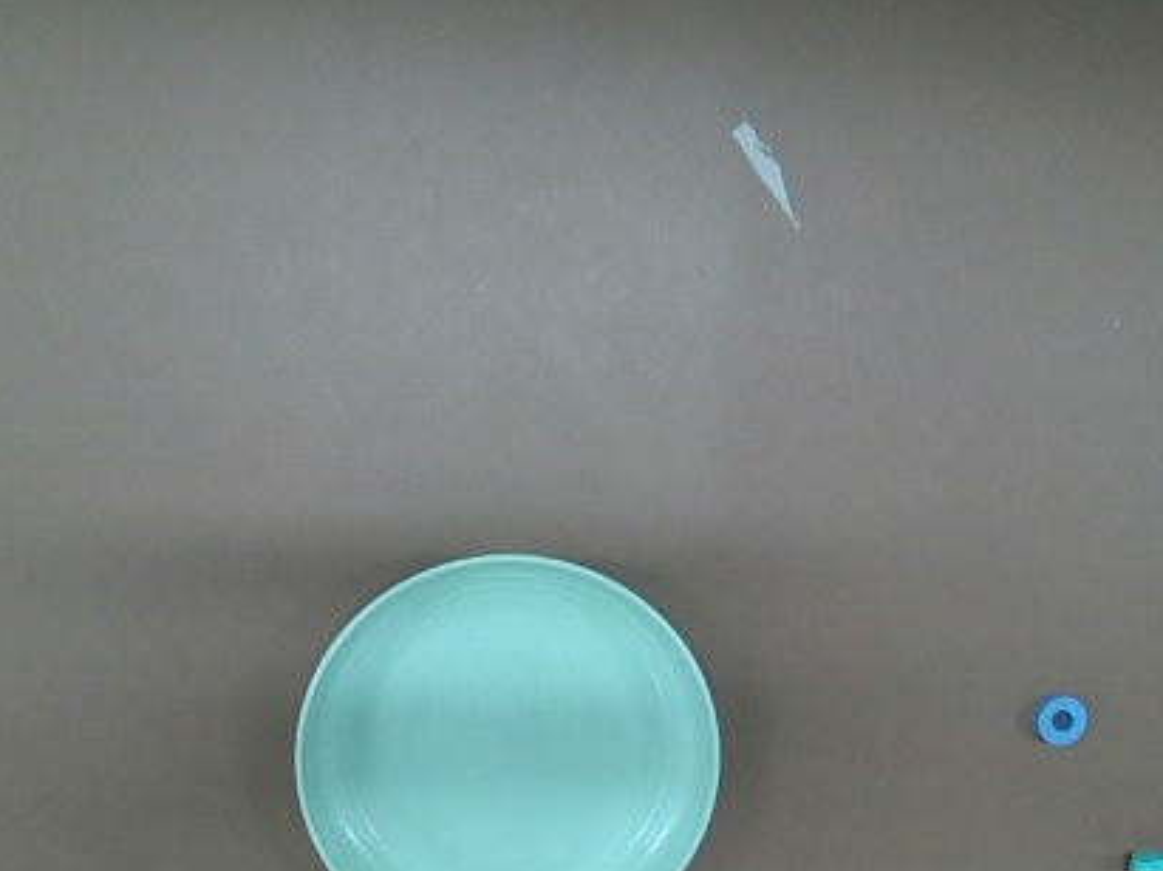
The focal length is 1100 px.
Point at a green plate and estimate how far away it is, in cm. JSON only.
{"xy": [507, 739], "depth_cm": 53.6}
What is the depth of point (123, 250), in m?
0.506
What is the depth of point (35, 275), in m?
0.507
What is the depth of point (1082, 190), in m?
0.518
